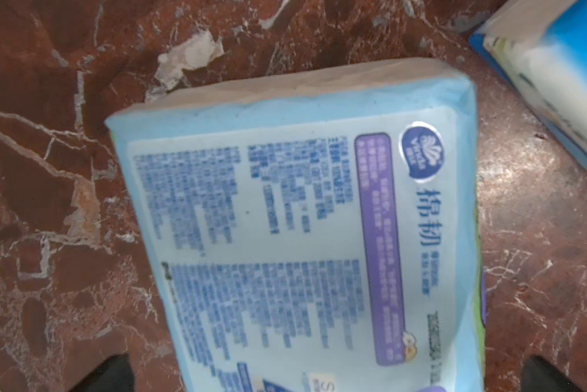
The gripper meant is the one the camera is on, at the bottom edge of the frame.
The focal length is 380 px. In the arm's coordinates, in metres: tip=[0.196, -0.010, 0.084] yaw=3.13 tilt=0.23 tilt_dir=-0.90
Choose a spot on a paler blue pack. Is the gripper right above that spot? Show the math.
Paler blue pack: pixel (306, 234)
Going straight down, the gripper lands at: (338, 331)
Error right in the picture ≈ -0.008 m
Error up in the picture ≈ 0.028 m
Picture right, in the arm's axes = (cos(yaw), sin(yaw)) = (cos(3.13), sin(3.13)) = (-1.000, 0.012)
Picture up, in the arm's axes = (-sin(yaw), cos(yaw)) = (-0.012, -1.000)
Move = error right × picture right + error up × picture up = -0.008 × (-1.000, 0.012) + 0.028 × (-0.012, -1.000) = (0.008, -0.028) m
Goal = tip + move = (0.196, -0.010) + (0.008, -0.028) = (0.204, -0.038) m
Length of the move = √(0.008² + (-0.028)²) = 0.029 m
Lined up (within 0.02 m)? 0.029 ≥ 0.02, so no
